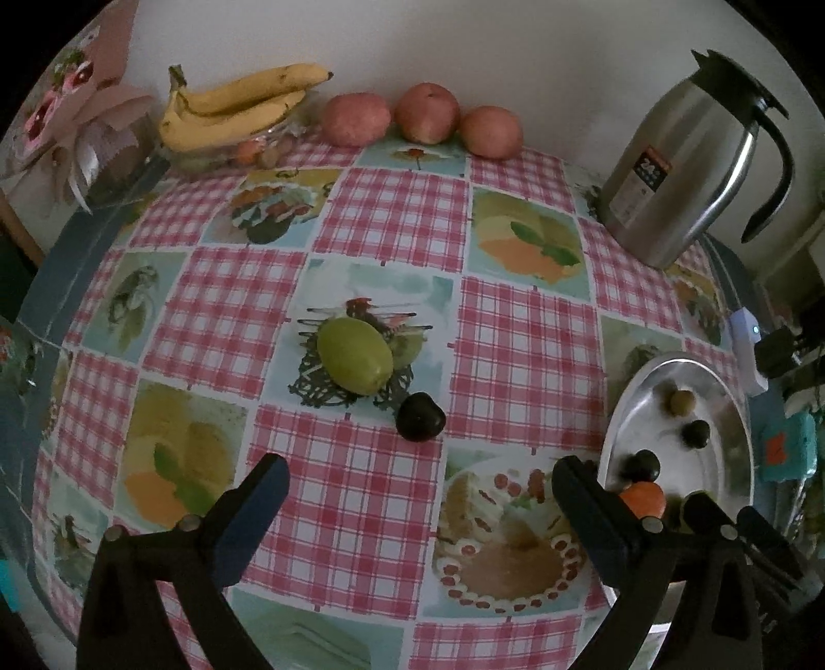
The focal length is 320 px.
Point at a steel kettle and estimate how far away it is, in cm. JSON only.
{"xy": [663, 219], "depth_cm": 22.2}
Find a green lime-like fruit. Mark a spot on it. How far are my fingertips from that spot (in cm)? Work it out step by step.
Where the fingertips would meet: pixel (417, 445), depth ≈ 13.1 cm
Green lime-like fruit: pixel (356, 356), depth ≈ 17.2 cm
Forward = object depth − fingertip depth = 17.2 − 13.1 = 4.1 cm
Right of the fingertips ≈ -3.3 cm
Down from the fingertips ≈ -3.8 cm
Distance = √(forward² + right² + down²) = √(4.1² + (-3.3)² + (-3.8)²) = 6.5 cm
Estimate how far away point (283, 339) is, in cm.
20.6
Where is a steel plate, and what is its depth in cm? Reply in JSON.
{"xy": [648, 396], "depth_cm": 20.8}
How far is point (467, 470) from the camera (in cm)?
18.6
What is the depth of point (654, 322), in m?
0.241
